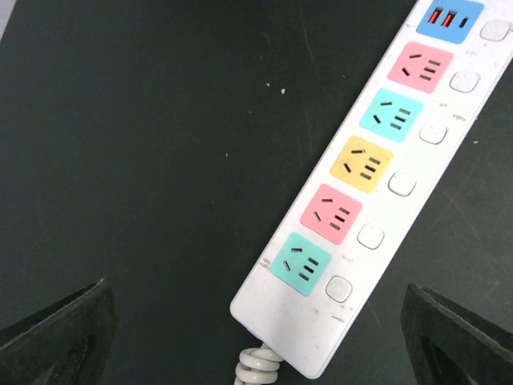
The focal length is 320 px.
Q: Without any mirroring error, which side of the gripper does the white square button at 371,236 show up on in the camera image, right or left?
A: right
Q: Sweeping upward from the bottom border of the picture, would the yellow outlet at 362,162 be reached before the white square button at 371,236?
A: no
